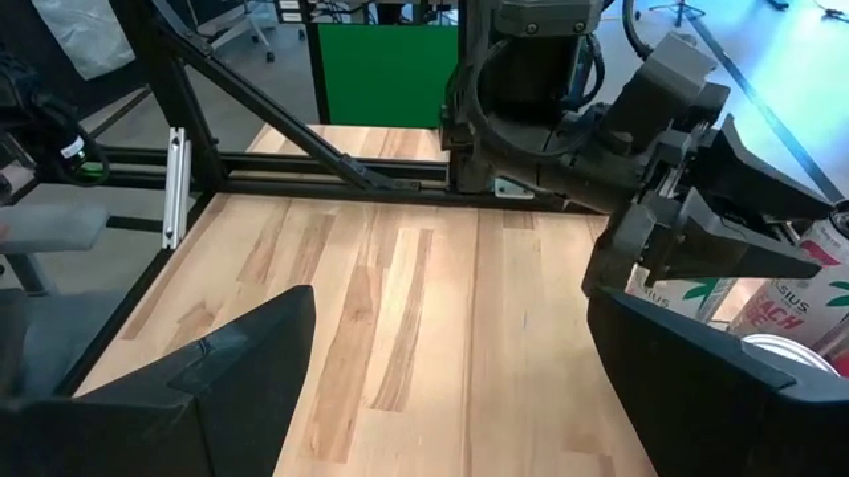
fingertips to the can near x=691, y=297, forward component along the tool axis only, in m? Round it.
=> 0.16 meters
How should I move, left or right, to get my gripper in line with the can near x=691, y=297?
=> right
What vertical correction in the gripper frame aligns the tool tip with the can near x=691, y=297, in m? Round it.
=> down: 0.09 meters
